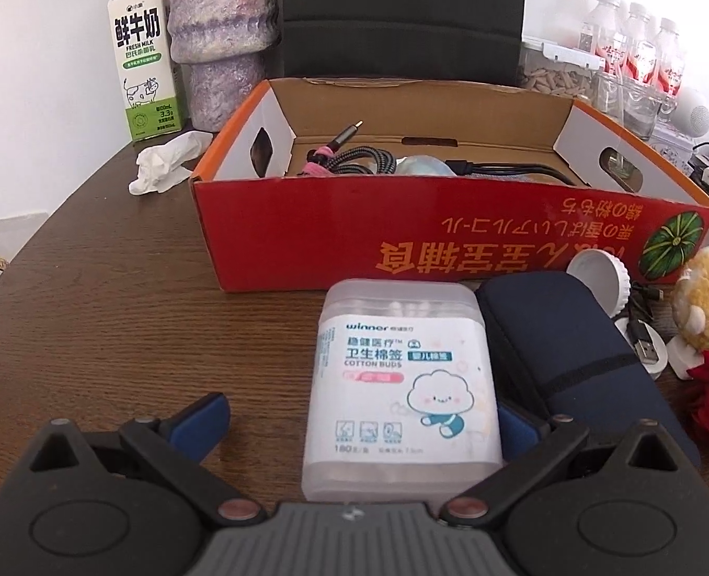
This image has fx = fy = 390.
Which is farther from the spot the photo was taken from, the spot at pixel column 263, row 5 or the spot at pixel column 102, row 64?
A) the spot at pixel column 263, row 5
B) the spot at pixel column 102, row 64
B

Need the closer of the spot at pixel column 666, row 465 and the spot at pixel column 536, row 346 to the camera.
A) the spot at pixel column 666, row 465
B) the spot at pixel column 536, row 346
A

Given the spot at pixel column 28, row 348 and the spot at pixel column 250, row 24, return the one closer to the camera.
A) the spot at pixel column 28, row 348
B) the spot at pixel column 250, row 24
A

